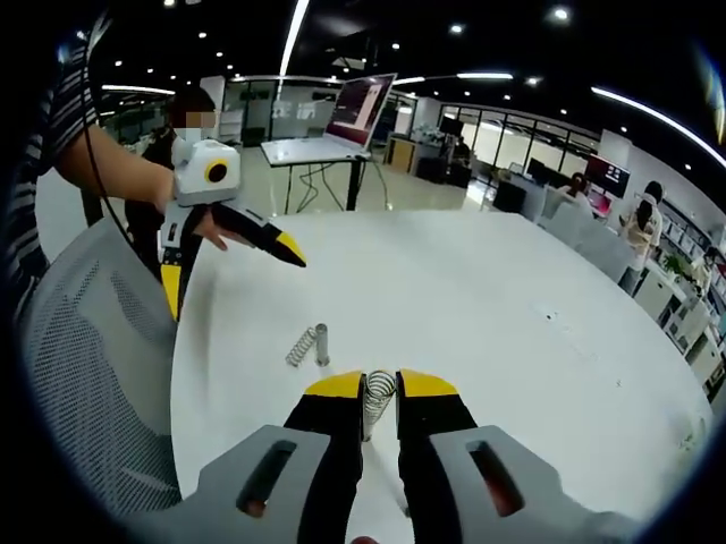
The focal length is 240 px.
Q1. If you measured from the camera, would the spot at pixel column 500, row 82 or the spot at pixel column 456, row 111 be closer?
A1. The spot at pixel column 500, row 82

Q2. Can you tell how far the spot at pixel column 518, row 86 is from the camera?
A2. 3.42 m

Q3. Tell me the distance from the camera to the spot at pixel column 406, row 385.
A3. 0.09 m

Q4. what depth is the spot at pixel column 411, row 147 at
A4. 4.58 m

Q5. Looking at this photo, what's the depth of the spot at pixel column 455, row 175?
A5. 4.76 m

